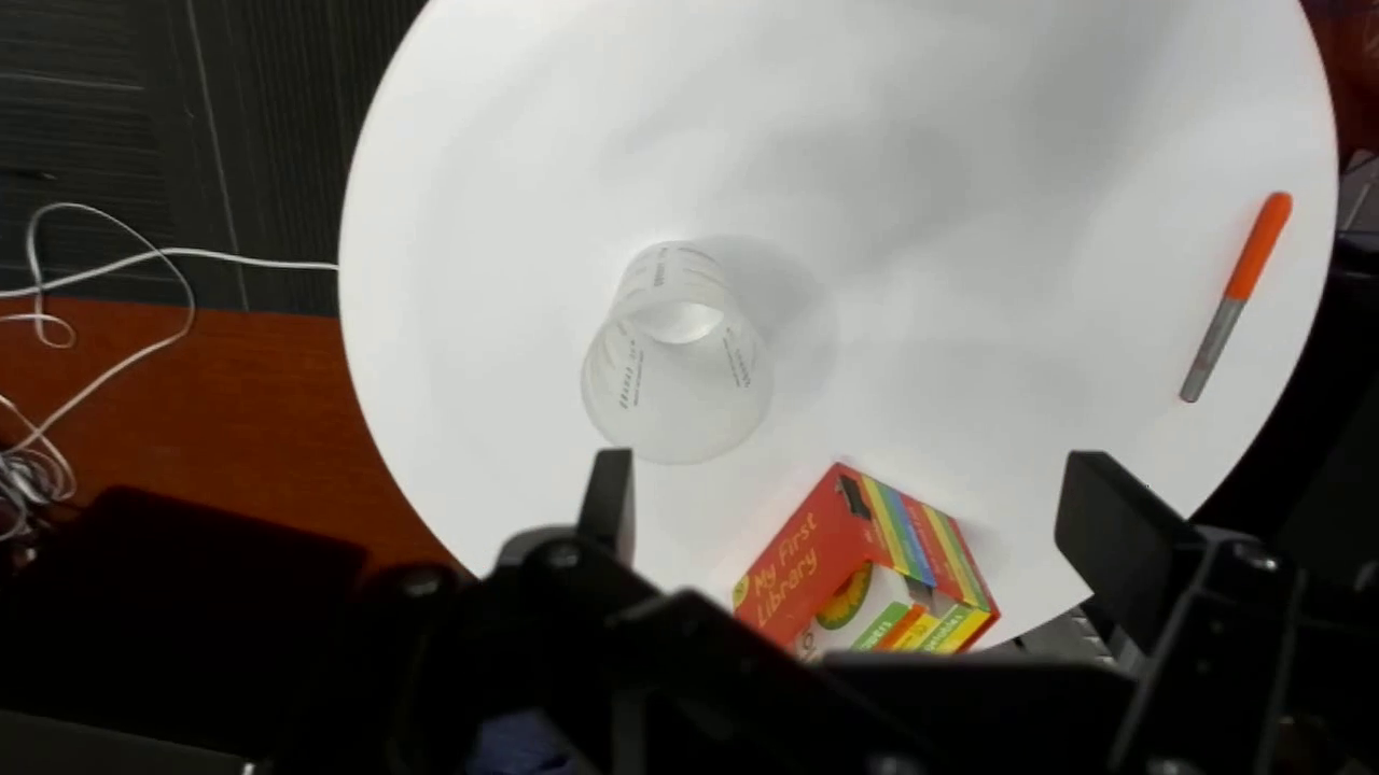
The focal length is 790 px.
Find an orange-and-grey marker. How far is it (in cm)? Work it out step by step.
Location: (1276, 211)
Endpoints: (1182, 398), (1285, 193)
Apparent size = sqrt((1285 - 1182)^2 + (398 - 193)^2) = 229 px
Real size: about 13.7 cm
Distance from the camera = focal length * real size / apparent size = 790 * 13.7 / 229 = 47.3 cm
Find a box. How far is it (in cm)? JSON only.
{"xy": [864, 582], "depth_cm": 47.4}
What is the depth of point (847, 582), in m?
0.487
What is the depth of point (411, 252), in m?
0.466
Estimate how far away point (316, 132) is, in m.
1.165
